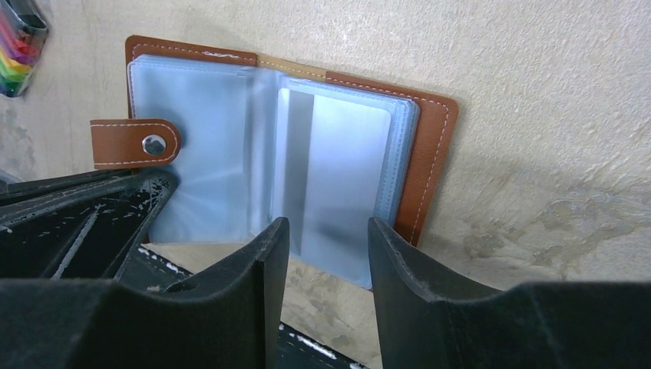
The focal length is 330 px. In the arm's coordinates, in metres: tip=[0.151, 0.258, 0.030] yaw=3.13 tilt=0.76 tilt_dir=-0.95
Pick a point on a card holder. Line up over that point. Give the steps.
Card holder: pixel (192, 147)
Where the gripper would land: (340, 215)
Error right in the image ≈ -0.069 m
Error up in the image ≈ 0.030 m
Image right, in the arm's axes = (cos(yaw), sin(yaw)) = (cos(3.13), sin(3.13)) = (-1.000, 0.012)
Image up, in the arm's axes = (-sin(yaw), cos(yaw)) = (-0.012, -1.000)
Move = error right × image right + error up × image up = -0.069 × (-1.000, 0.012) + 0.030 × (-0.012, -1.000) = (0.069, -0.031) m
Target = tip + move = (0.151, 0.258) + (0.069, -0.031) = (0.220, 0.227) m
Length of the move = √(0.069² + (-0.031)²) = 0.076 m
Lined up to begin with (within 0.02 m)? 0.076 ≥ 0.02, so no
